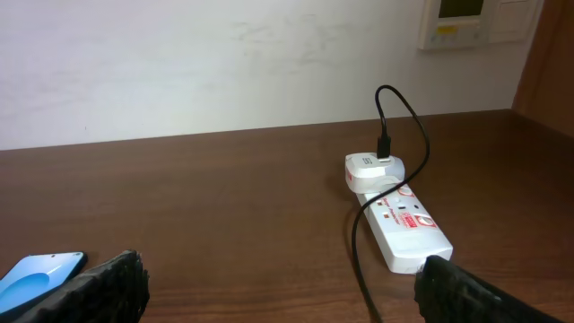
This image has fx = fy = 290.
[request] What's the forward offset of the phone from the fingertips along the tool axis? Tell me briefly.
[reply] Looks like 15.4 centimetres.
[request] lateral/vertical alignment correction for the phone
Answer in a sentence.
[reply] Jog 25.7 centimetres to the left and 16.2 centimetres down.
